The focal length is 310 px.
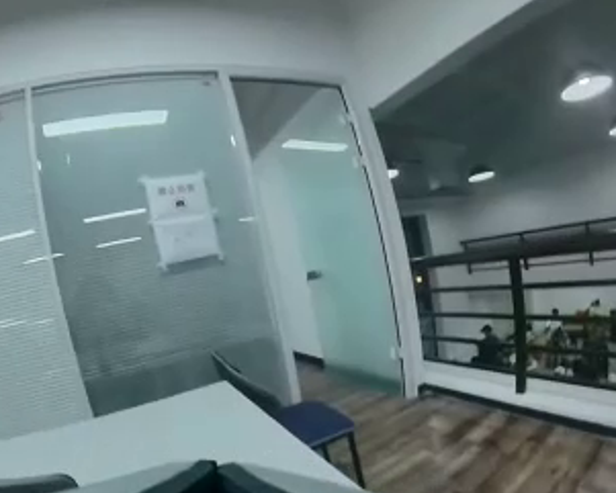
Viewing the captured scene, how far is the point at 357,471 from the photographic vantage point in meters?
1.245

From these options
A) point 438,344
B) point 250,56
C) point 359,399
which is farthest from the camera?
point 438,344

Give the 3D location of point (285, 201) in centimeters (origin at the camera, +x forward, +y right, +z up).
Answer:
(300.6, -20.3, 42.7)

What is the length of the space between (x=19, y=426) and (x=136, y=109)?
1795 mm

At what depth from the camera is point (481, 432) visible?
62.21 inches

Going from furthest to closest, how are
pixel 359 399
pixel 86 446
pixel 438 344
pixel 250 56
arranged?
1. pixel 438 344
2. pixel 359 399
3. pixel 250 56
4. pixel 86 446

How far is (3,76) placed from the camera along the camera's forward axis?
44.62 inches

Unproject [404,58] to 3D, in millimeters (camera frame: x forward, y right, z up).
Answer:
(2117, 703, 1283)

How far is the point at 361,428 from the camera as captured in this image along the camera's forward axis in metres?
1.855

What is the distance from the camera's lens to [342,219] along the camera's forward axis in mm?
2548

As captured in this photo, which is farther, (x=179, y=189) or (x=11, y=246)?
(x=179, y=189)

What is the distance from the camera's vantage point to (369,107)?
243.0cm

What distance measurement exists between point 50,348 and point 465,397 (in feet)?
8.455

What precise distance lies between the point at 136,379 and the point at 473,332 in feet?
9.232

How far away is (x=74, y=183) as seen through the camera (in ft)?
4.144

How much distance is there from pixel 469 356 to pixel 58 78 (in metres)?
3.446

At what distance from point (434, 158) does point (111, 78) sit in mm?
4369

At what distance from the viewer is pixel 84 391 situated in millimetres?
1105

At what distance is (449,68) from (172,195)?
1.920m

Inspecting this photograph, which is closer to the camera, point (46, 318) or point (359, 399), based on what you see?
point (46, 318)

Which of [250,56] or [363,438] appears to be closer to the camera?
[363,438]

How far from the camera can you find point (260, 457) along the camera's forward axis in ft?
1.692

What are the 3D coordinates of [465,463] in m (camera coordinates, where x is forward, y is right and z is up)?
(1.337, 0.863, -1.013)
